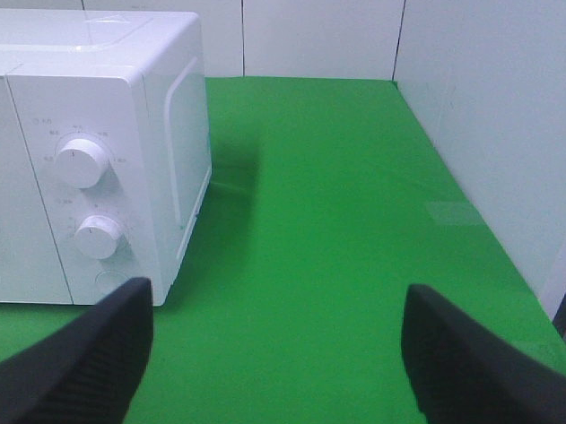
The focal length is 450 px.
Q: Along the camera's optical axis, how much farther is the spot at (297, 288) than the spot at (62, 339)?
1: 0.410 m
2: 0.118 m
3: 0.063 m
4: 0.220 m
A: 1: 0.410 m
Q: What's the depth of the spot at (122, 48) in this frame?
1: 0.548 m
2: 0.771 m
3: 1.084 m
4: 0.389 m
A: 4: 0.389 m
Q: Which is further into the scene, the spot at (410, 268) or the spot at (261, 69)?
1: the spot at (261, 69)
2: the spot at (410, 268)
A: 1: the spot at (261, 69)
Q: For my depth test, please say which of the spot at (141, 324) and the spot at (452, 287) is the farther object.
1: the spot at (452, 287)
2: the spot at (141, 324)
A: 1: the spot at (452, 287)
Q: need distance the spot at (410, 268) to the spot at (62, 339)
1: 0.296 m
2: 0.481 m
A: 2: 0.481 m
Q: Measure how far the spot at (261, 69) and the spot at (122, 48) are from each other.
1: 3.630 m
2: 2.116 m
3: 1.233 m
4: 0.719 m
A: 4: 0.719 m
